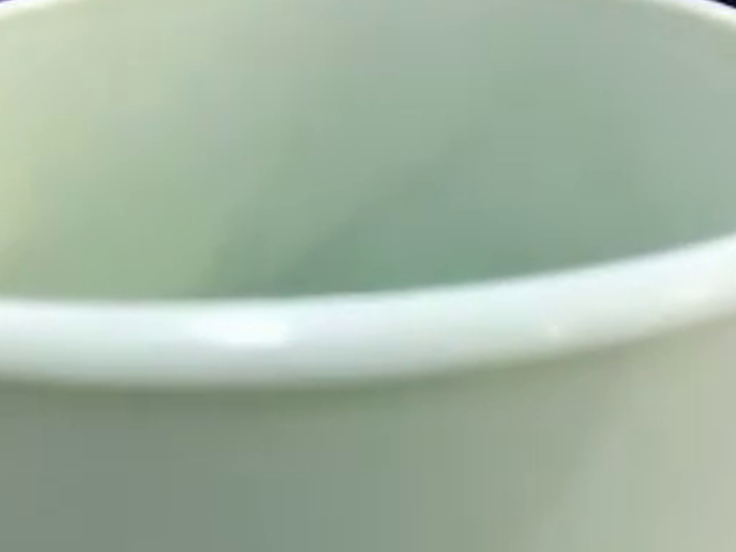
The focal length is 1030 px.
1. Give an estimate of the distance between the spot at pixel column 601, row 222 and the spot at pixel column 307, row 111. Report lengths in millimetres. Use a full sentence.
The spot at pixel column 601, row 222 and the spot at pixel column 307, row 111 sit about 34 millimetres from each other.
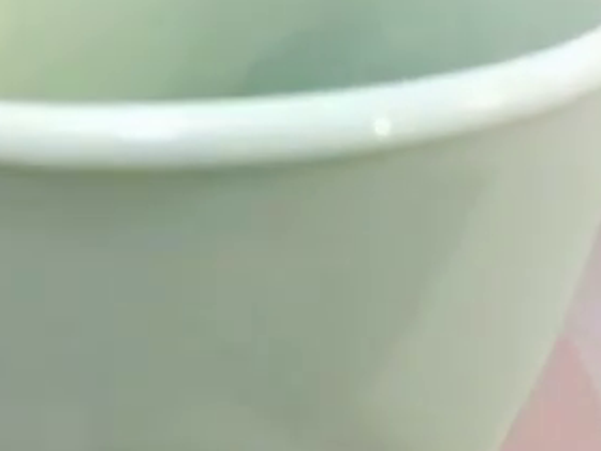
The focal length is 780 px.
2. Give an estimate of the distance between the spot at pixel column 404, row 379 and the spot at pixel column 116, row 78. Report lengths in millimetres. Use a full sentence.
The spot at pixel column 404, row 379 and the spot at pixel column 116, row 78 sit about 71 millimetres from each other.
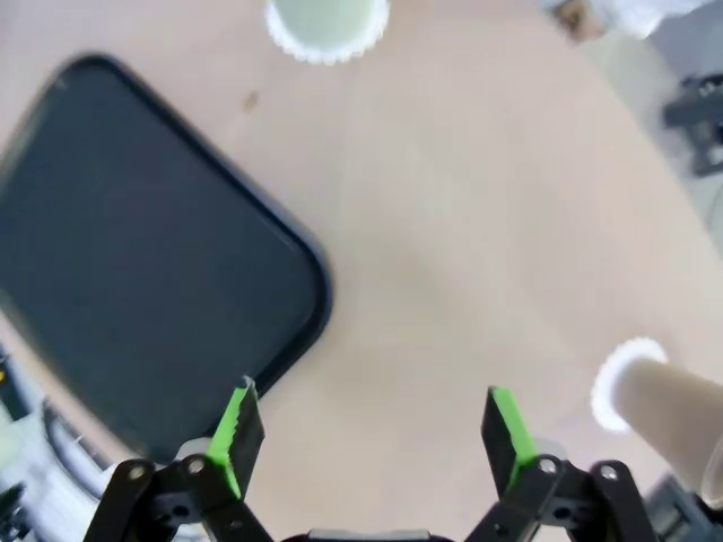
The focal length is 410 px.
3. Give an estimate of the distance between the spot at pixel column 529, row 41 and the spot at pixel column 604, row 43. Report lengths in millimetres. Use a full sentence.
The spot at pixel column 529, row 41 and the spot at pixel column 604, row 43 sit about 1309 millimetres from each other.
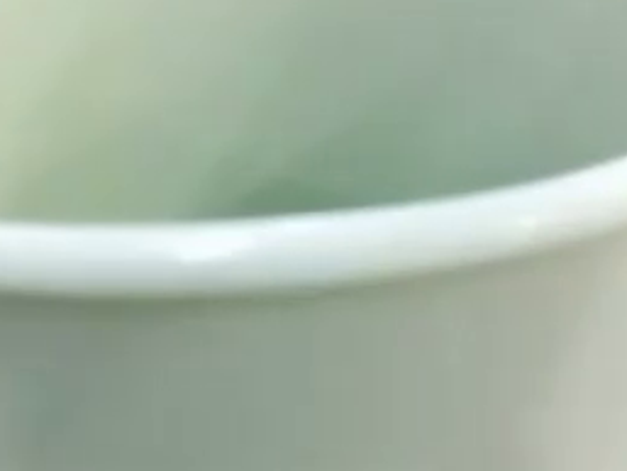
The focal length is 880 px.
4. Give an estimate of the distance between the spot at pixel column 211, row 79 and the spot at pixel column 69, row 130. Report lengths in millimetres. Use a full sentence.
The spot at pixel column 211, row 79 and the spot at pixel column 69, row 130 sit about 20 millimetres from each other.
